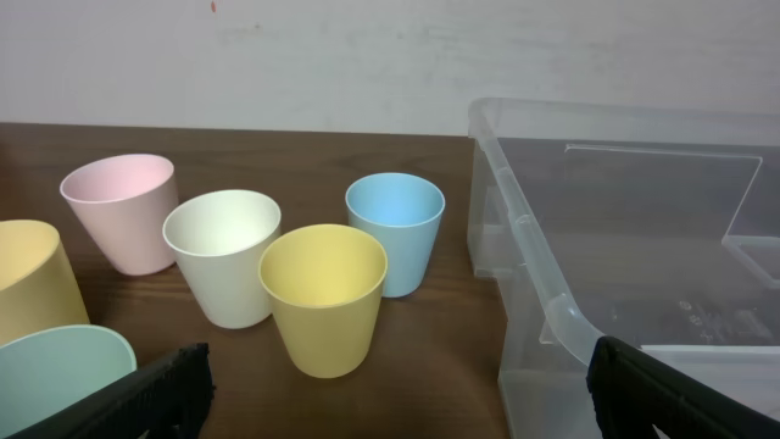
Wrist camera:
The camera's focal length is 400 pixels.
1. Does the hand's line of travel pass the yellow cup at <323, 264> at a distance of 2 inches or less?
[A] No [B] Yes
[A]
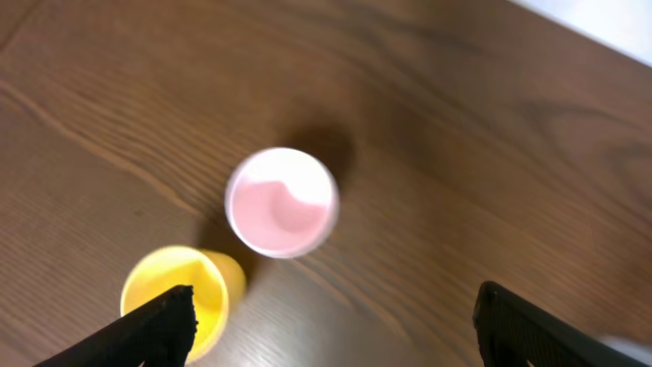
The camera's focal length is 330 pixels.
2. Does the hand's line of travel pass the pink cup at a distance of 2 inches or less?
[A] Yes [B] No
[B]
